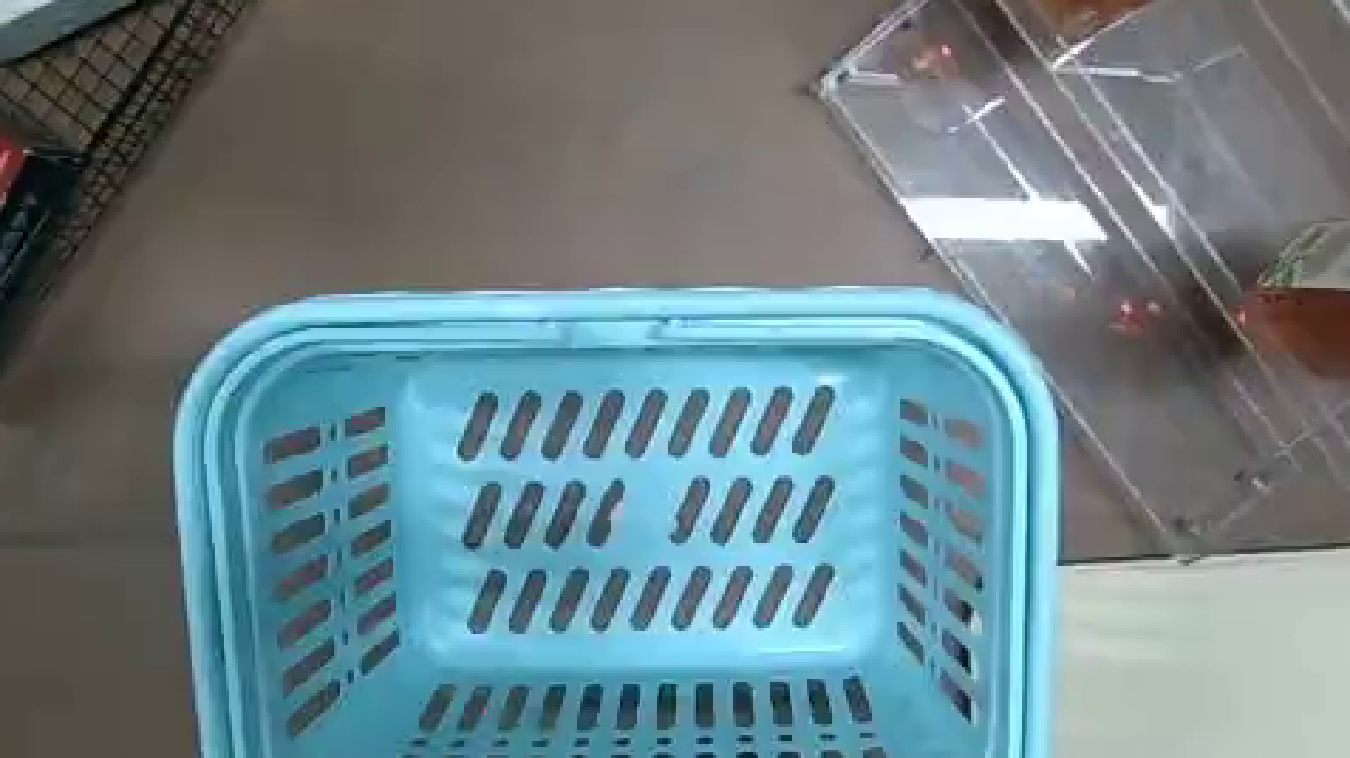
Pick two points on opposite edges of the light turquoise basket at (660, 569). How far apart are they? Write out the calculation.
True size ~ 31.9 cm
Edge pixels: (188, 596), (1054, 596)
Size in pixels = 1054 - 188 = 866 px
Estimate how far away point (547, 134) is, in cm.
55.2
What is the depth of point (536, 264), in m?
0.562
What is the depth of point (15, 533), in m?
0.580
